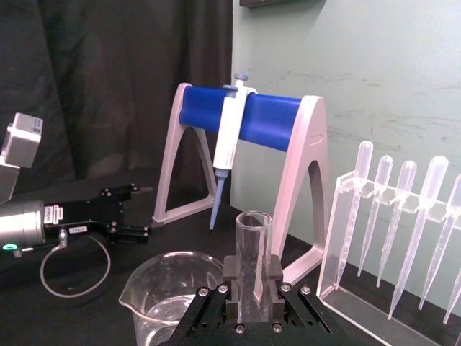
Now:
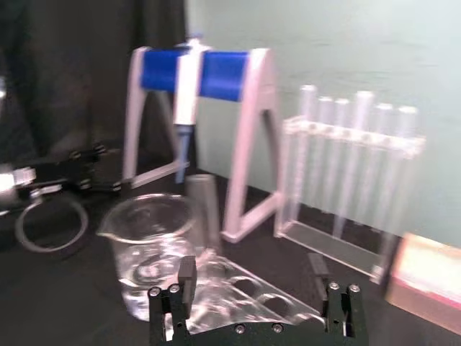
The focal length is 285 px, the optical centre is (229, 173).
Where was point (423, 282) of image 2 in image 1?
out of view
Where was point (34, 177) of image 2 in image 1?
[61, 217]
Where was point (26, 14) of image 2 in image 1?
[81, 46]
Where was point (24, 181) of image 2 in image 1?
[51, 220]
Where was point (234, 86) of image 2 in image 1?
[279, 134]
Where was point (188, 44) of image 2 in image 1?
[233, 85]
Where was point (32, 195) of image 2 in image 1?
[58, 236]
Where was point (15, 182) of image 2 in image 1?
[42, 221]
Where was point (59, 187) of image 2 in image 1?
[86, 228]
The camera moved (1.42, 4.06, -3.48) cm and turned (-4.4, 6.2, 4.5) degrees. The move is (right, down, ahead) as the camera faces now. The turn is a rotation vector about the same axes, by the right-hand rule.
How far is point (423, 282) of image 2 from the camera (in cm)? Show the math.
Same point in image 1: out of view, so can't triangulate
Depth by eye ≈ 31.4 cm
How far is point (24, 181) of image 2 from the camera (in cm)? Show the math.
Same point in image 1: (51, 220)
Lens distortion: small
Corrected for the turn = (51, 220) rotated by (4.4, -6.2, -4.5) degrees = (11, 216)
Disparity in y = 216 − 181 = 35 px
Pixels from centre = 216 − 173 = 43 px
Depth = (focal length × move down − pixels from centre × move ahead) / disparity = (285 × 4.06 − 43 × (-3.48)) / 35 = (1157.1 − (-149.64)) / 35 = 1306.74 / 35 = 37.3 cm
